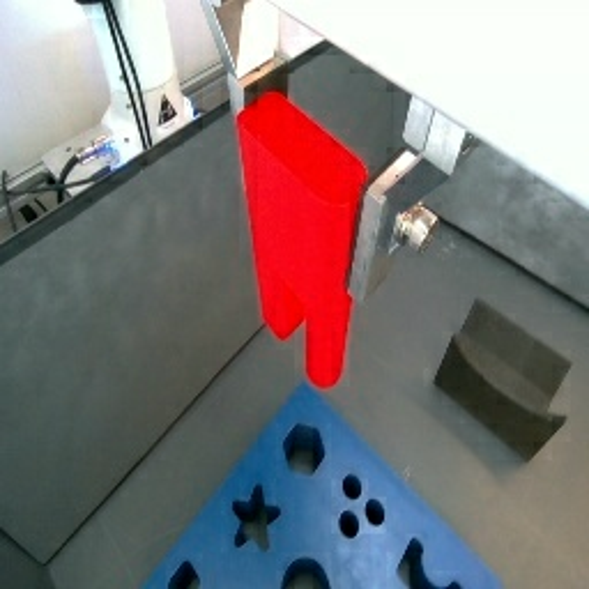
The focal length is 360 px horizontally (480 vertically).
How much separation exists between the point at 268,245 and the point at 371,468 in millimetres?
260

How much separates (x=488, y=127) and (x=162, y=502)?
415 mm

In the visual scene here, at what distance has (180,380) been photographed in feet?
1.438

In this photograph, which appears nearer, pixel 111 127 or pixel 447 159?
pixel 447 159

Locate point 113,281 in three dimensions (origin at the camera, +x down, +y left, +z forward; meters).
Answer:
(-0.013, 0.194, 0.401)

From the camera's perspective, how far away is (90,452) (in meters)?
0.383

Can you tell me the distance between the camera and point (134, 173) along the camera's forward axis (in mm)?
419

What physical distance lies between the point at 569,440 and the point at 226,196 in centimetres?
47.4

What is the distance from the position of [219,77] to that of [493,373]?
851 mm

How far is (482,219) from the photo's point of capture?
0.577 metres

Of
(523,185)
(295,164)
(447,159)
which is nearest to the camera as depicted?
(447,159)

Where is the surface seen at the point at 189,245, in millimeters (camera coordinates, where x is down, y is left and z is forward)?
(-49, 122, 449)

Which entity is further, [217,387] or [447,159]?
[217,387]

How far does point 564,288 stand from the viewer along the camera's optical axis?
20.49 inches

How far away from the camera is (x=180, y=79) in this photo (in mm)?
958

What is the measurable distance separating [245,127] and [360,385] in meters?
0.370

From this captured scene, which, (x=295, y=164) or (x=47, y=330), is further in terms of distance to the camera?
(x=47, y=330)

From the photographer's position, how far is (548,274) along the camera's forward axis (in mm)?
530

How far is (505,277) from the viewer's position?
55.0 centimetres

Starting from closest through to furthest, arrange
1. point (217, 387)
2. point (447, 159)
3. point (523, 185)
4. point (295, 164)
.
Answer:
point (447, 159) → point (295, 164) → point (217, 387) → point (523, 185)

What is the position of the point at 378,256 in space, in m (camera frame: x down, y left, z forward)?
(-0.010, -0.031, 0.121)

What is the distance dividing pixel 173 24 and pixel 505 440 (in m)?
0.973

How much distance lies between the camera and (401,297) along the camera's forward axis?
0.533m
